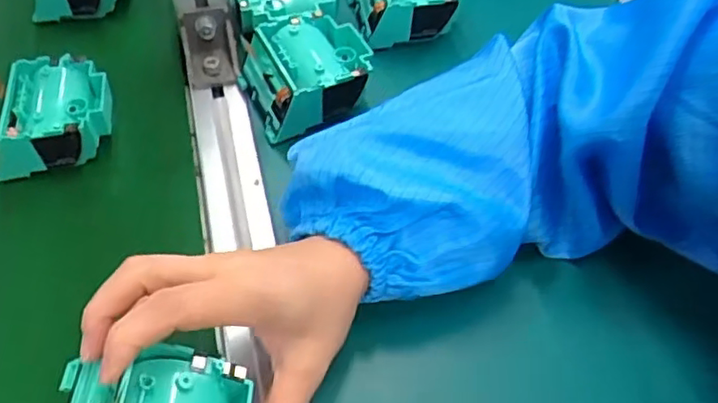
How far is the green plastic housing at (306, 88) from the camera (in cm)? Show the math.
Edge pixels: (241, 69), (371, 69)
Physical size: about 9.0 cm
Size in the image = 371 - 241 = 130 px
Focal length: about 620 px
Depth = focal length * physical size / size in the image = 620 * 9.0 / 130 = 42.9 cm
